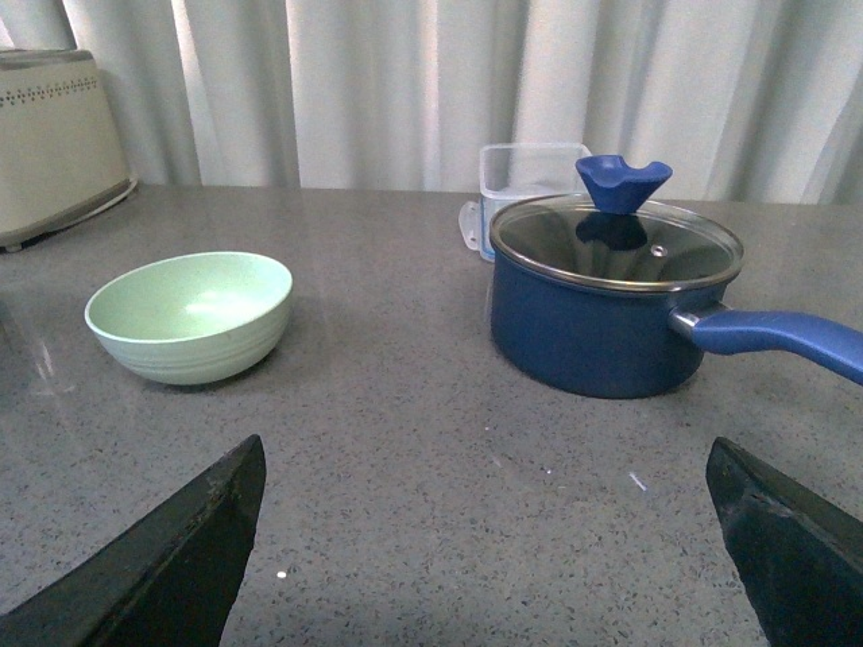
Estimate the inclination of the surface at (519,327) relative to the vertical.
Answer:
3°
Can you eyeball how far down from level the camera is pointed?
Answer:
30°
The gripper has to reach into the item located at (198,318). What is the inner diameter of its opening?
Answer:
12.9cm
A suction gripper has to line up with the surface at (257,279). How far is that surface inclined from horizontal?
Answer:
76°
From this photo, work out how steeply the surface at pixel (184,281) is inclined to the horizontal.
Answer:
74°
